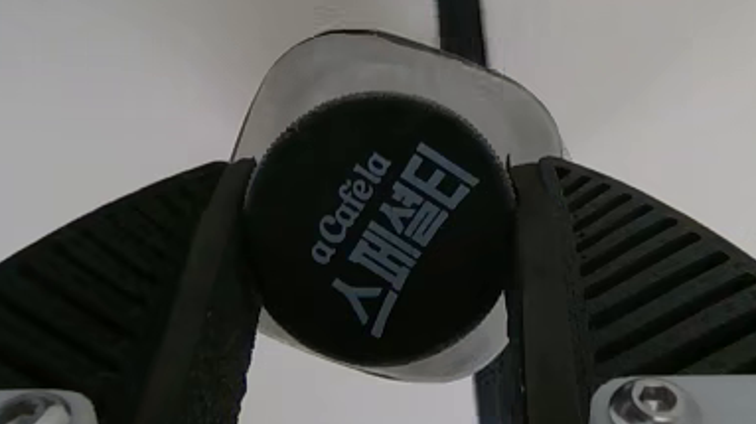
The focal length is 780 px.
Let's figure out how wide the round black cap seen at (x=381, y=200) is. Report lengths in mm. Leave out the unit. 36
